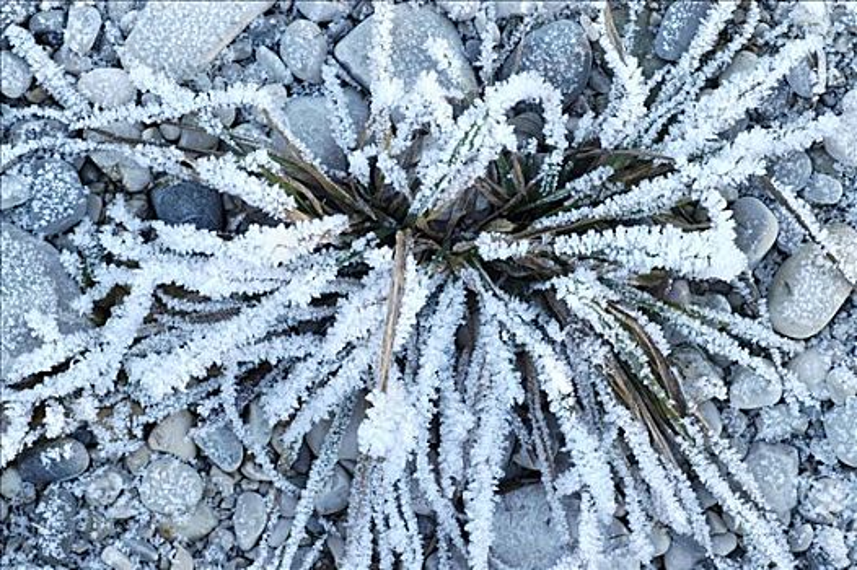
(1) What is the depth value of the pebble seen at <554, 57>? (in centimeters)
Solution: 92.9
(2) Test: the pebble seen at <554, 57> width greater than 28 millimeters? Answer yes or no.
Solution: yes
